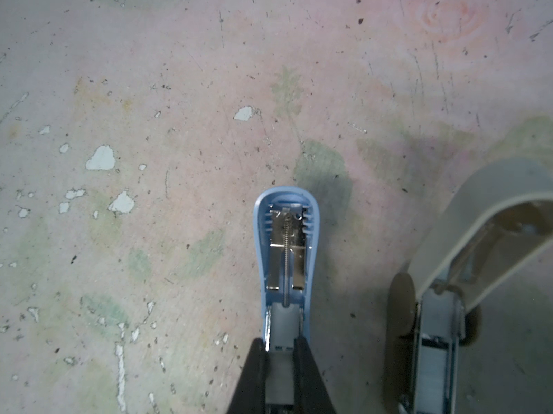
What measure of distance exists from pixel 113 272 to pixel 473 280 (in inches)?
7.19

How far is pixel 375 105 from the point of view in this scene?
0.145 meters

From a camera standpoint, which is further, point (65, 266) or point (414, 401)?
point (65, 266)

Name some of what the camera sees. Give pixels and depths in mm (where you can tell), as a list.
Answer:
- beige stapler (489, 233)
- blue stapler (286, 251)
- staples (280, 373): 81 mm

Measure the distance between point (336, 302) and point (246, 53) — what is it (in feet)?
0.526

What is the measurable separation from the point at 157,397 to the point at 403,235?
15.6 cm

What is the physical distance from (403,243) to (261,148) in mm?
96

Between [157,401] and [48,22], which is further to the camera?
[48,22]

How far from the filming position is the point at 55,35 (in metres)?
0.189

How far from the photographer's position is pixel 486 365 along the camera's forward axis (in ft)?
0.356

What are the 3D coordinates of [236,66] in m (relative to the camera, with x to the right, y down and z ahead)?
(-0.027, -0.089, 0.163)

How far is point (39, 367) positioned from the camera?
132 millimetres

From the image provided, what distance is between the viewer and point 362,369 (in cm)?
11.4

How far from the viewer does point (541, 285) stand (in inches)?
4.47

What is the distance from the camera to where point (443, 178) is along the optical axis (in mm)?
130

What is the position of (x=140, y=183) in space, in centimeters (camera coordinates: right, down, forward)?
(-8.8, -1.4, 15.1)

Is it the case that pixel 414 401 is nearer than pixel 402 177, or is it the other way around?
pixel 414 401

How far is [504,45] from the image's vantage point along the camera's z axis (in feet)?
0.472
